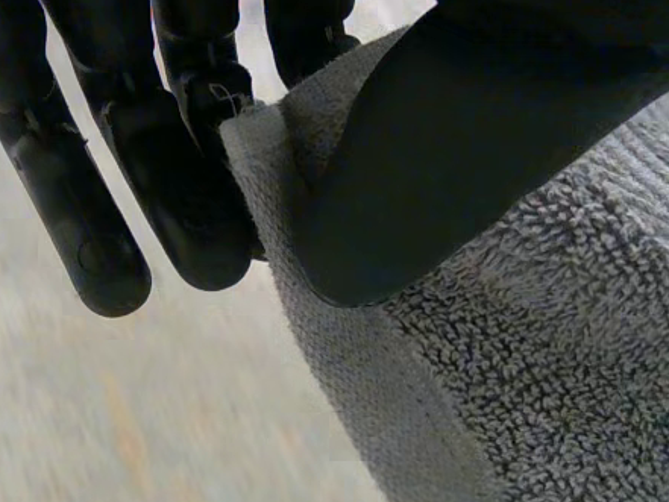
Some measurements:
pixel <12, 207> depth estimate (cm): 59.9
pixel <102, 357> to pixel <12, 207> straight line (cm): 20.3
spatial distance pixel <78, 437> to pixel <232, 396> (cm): 13.9
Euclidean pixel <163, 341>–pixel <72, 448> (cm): 12.1
